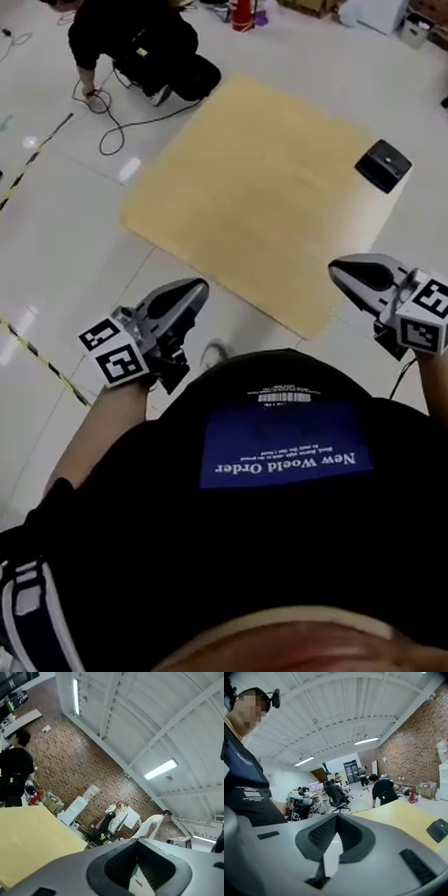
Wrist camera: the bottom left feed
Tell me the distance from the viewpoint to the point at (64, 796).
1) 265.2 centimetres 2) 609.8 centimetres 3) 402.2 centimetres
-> 1) 265.2 centimetres
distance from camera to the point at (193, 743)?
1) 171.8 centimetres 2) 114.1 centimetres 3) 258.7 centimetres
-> 2) 114.1 centimetres
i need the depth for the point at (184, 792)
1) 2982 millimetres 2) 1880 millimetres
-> 2) 1880 millimetres
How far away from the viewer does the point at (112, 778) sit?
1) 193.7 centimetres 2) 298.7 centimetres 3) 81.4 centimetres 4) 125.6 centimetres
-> 2) 298.7 centimetres
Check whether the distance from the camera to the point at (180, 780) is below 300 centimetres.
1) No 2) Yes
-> 2) Yes
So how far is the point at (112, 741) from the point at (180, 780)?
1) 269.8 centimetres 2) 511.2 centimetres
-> 1) 269.8 centimetres
